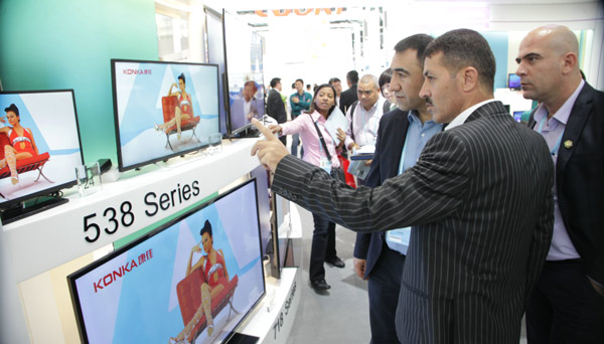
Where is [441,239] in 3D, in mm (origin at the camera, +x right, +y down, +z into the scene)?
(389, 190, 1095)

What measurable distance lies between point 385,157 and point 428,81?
2.02 ft

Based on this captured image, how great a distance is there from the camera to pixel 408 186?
1.06 meters

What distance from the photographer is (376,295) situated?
1873mm

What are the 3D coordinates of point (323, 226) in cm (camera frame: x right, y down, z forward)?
(19, 48, 342)

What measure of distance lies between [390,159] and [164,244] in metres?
1.04

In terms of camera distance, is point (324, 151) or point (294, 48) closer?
point (324, 151)

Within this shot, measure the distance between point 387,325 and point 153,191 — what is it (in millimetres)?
1241

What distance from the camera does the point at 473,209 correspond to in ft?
3.43

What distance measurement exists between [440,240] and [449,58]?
1.82 feet

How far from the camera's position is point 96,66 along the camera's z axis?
5.11 ft

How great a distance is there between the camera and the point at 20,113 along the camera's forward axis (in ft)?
3.54

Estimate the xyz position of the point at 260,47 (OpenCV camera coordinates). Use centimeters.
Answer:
(-36, -107, 338)

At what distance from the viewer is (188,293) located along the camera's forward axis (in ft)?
4.98

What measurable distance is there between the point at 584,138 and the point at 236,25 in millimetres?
1932

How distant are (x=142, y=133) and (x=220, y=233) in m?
0.55

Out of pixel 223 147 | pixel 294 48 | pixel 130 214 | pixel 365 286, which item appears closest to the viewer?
pixel 130 214

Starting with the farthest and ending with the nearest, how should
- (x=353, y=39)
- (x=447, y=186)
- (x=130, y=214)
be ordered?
(x=353, y=39), (x=130, y=214), (x=447, y=186)

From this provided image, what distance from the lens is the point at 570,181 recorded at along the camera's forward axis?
1.59 metres

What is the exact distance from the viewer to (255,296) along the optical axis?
2.12 m

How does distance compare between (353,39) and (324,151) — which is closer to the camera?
(324,151)

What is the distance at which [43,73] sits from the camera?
1.36 m

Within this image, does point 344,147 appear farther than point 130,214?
Yes
